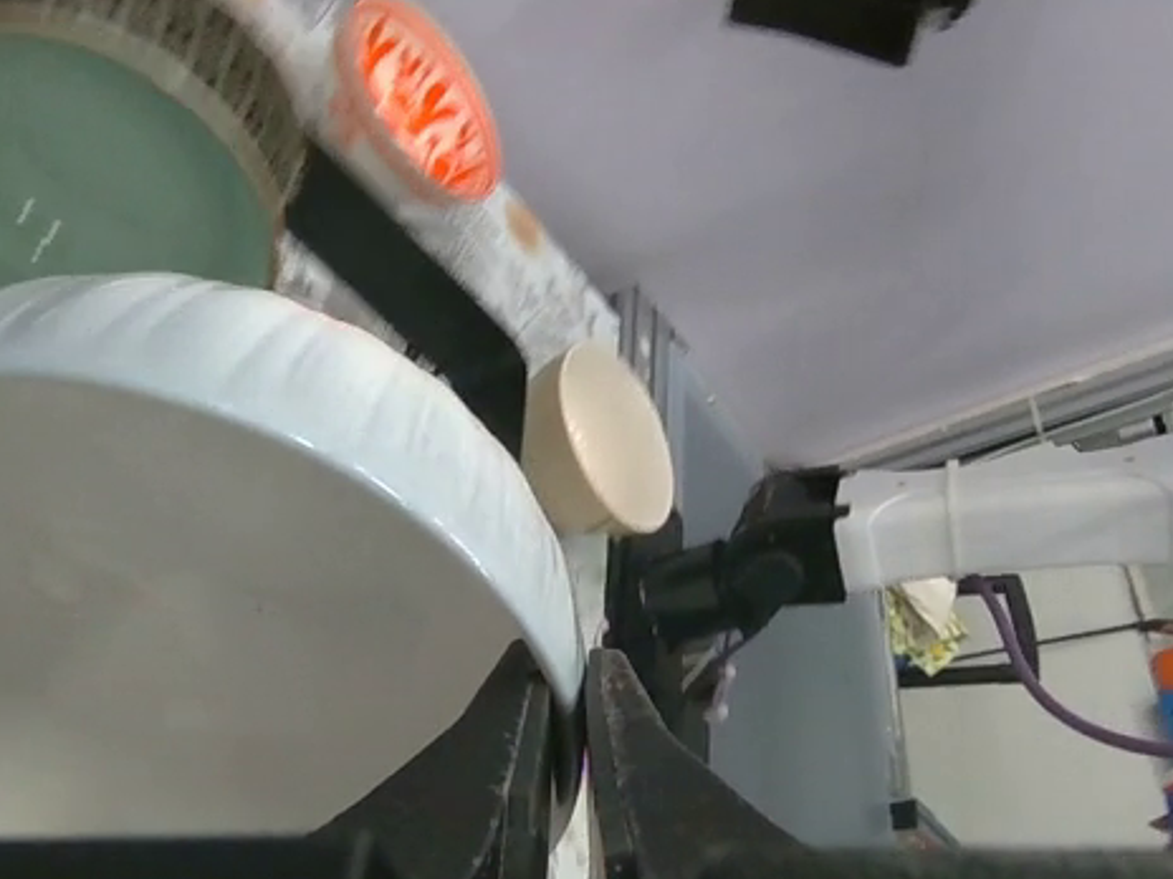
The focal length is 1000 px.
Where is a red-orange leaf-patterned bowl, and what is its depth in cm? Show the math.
Pixel: (431, 127)
Opposite edges: (336, 37), (490, 190)
Apparent size = sqrt((490 - 336)^2 + (190 - 37)^2) = 217 px
Physical size ≈ 11.3 cm
Distance = focal length * physical size / apparent size = 1000 * 11.3 / 217 = 52.1 cm
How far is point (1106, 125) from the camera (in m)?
0.679
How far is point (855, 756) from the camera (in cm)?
93.7
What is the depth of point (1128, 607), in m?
2.384
